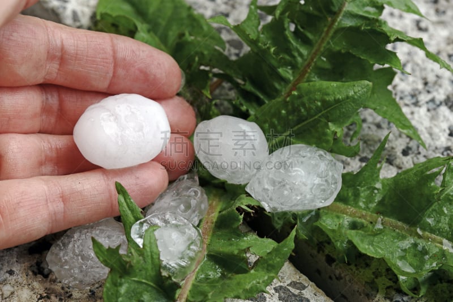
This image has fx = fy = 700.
(1) Before I do anything, I need to know how wide the small ice piece at 122,131 is. Measure in metres. Roughly is fine.
Solution: 0.03 meters
(2) Checking: how far is the serrated leaf at 313,115 from my camera right now, in metres? Roughly is fine.
Solution: 0.24 meters
